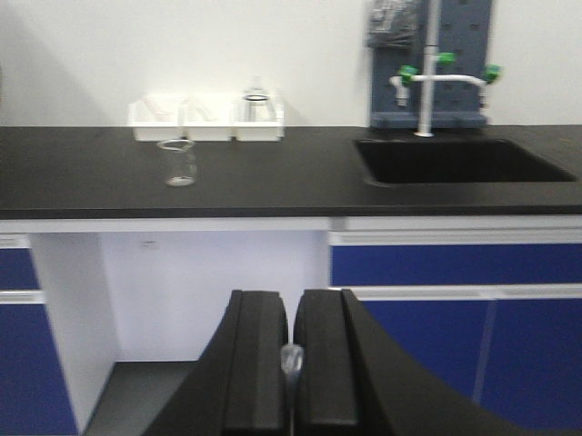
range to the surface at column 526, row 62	1.56 m
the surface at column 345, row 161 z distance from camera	1.24 m
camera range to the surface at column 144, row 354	1.51 m
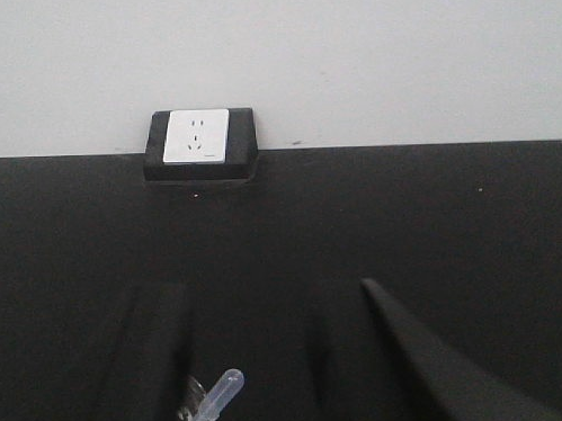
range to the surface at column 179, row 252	0.59 m
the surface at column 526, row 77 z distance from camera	0.71 m
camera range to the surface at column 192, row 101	0.77 m
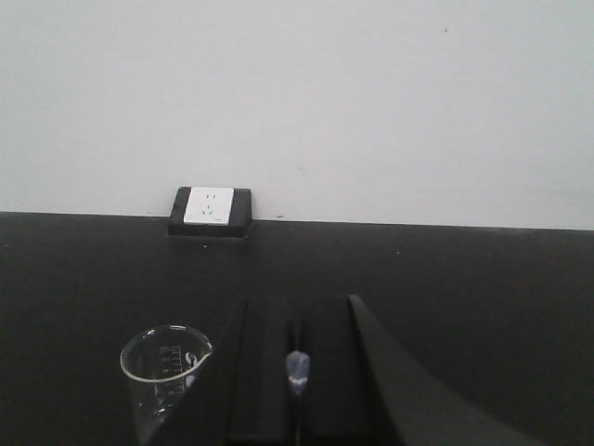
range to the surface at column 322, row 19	0.78 m
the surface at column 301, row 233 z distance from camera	0.86 m
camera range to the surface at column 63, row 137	0.89 m
